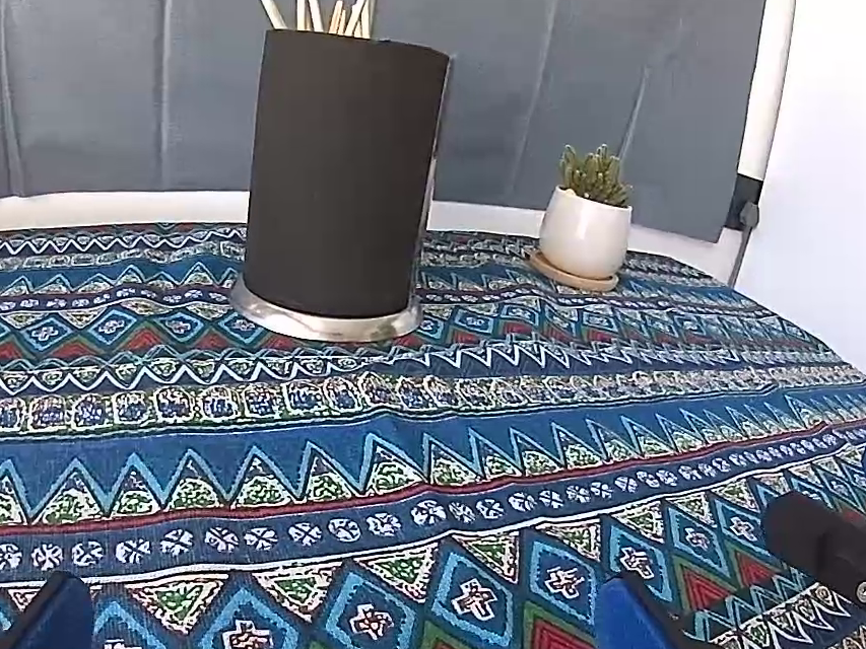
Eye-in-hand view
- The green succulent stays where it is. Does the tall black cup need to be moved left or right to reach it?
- Right.
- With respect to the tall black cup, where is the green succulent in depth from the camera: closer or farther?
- Farther.
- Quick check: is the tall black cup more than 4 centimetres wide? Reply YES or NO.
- YES.
